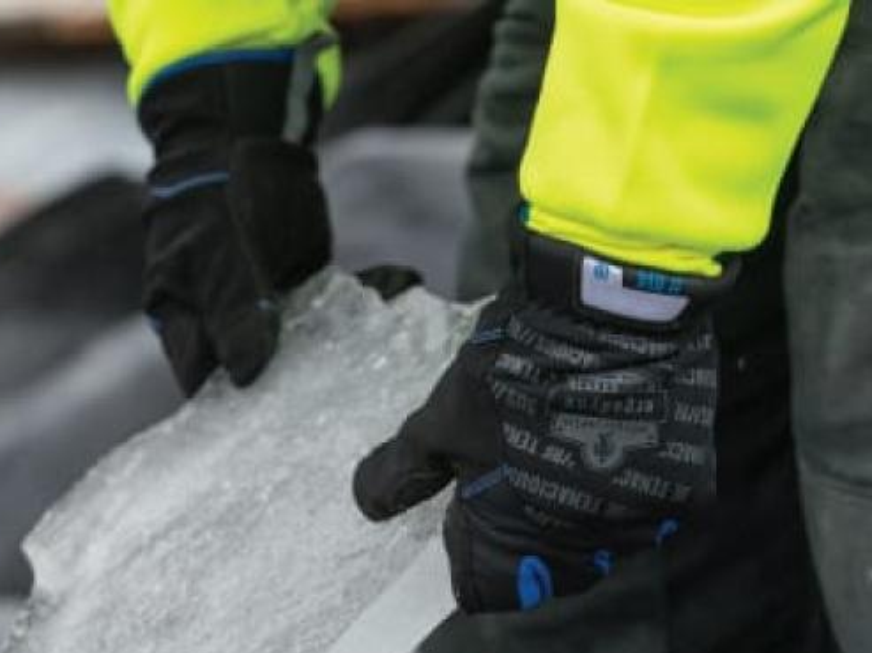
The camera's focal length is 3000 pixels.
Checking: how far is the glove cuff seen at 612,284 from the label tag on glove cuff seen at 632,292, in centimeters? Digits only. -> 0.9
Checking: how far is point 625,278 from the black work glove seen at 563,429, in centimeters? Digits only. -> 7.2
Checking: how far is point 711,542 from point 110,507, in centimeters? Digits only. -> 33.2
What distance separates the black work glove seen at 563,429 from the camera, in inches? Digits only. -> 51.4
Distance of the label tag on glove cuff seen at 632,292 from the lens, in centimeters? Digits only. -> 128.7
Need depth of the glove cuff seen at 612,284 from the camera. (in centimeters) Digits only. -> 128.6
